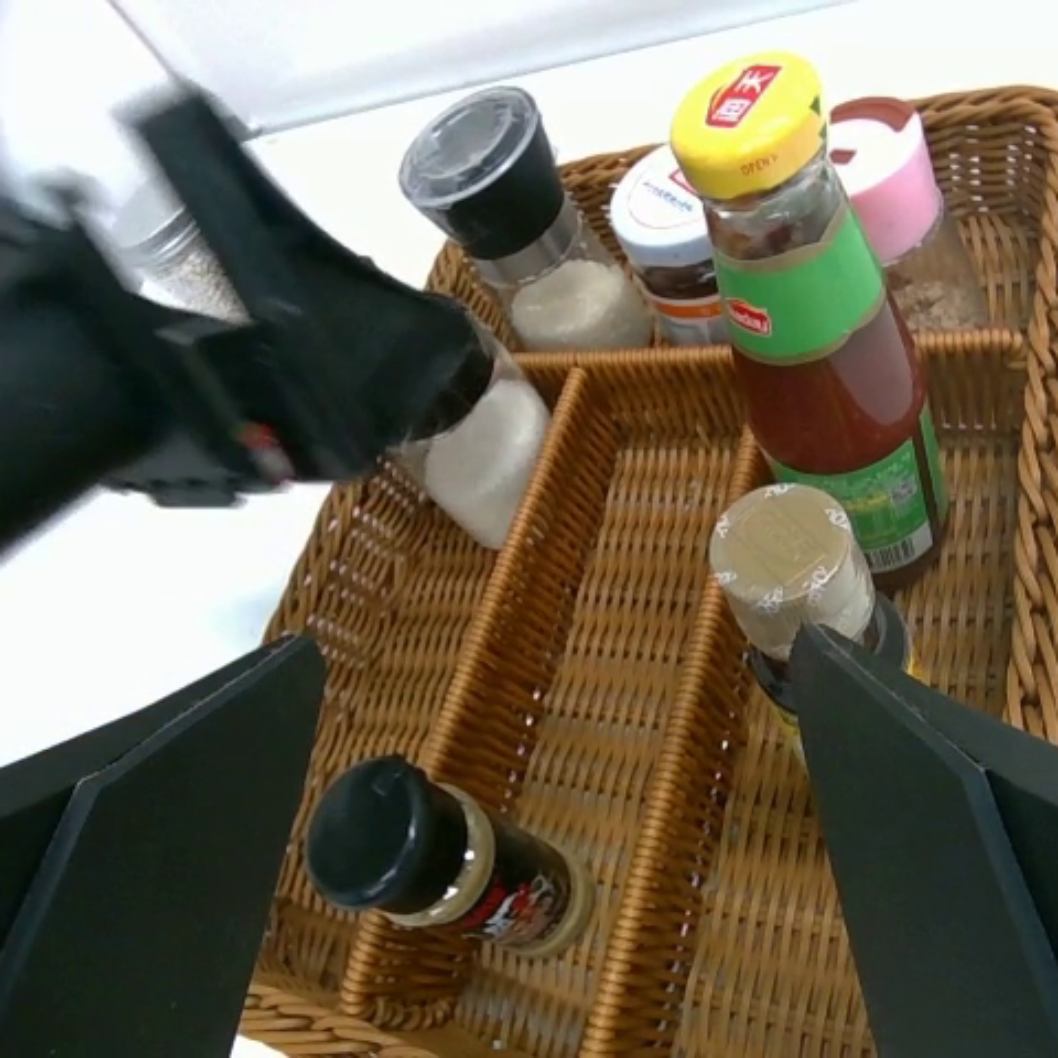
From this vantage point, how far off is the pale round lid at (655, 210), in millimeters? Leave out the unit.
325
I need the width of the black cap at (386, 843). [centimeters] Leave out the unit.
4.3
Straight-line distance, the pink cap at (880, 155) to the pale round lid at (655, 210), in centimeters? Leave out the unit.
8.6
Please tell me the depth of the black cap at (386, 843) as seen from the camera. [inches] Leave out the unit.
9.0
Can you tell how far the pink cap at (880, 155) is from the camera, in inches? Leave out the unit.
10.7
